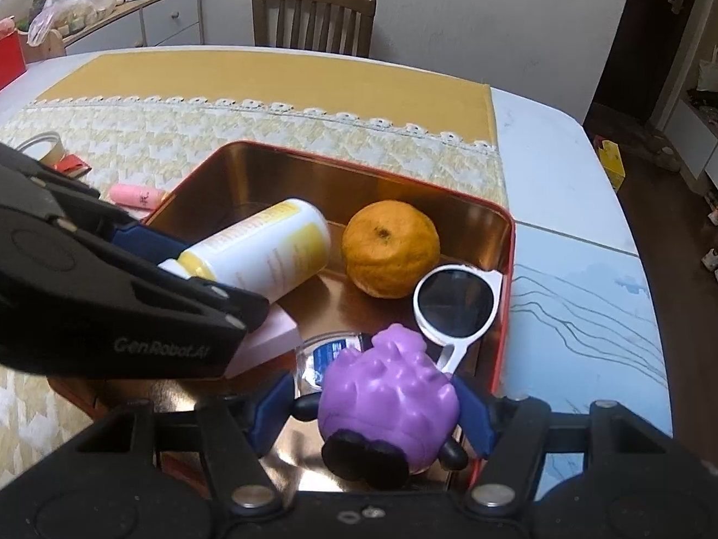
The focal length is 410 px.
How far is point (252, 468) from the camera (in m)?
0.063
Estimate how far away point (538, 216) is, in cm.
31.8
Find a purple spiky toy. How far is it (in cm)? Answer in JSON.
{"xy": [387, 415], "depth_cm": 11.2}
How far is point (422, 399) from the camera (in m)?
0.115
